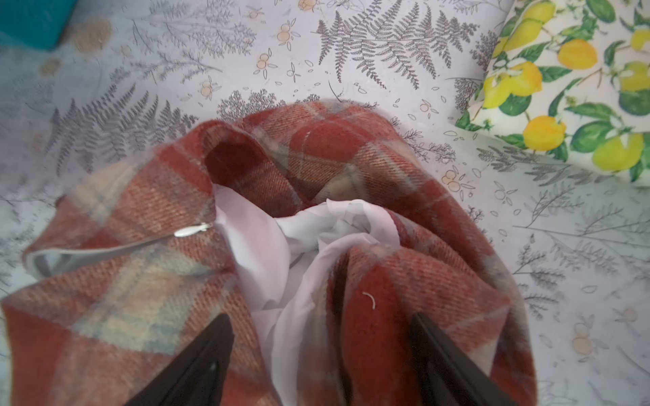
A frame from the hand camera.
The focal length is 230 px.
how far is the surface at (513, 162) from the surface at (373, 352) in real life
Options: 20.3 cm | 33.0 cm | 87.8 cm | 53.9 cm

20.3 cm

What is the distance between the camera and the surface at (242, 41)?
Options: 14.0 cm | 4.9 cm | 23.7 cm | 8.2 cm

23.7 cm

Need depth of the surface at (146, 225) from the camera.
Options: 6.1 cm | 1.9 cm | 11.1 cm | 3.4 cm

11.1 cm

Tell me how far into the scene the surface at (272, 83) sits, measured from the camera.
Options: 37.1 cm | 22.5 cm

22.5 cm

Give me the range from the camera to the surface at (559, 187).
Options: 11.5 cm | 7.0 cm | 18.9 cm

18.9 cm

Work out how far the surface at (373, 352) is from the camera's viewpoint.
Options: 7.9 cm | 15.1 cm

7.9 cm

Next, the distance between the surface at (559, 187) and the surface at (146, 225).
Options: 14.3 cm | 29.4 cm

29.4 cm

